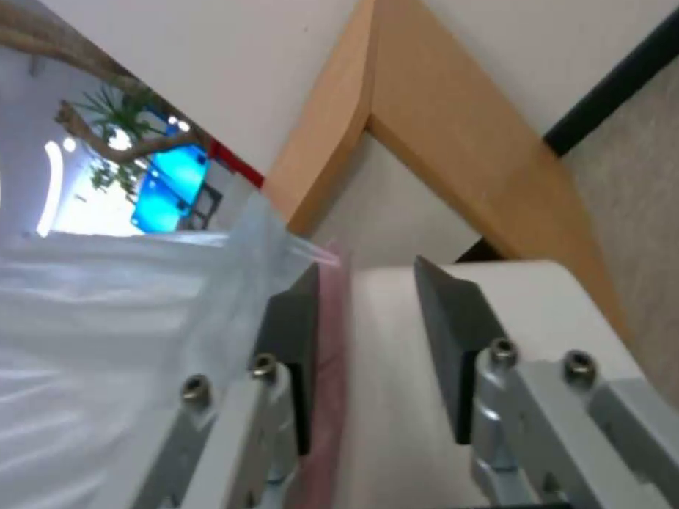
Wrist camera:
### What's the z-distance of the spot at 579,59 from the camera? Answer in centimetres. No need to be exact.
63 centimetres.

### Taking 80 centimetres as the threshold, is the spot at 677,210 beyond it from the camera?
No.

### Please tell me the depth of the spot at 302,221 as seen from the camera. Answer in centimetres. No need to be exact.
39 centimetres.

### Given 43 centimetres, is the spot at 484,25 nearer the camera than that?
No.

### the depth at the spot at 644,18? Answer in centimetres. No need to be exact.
58 centimetres.

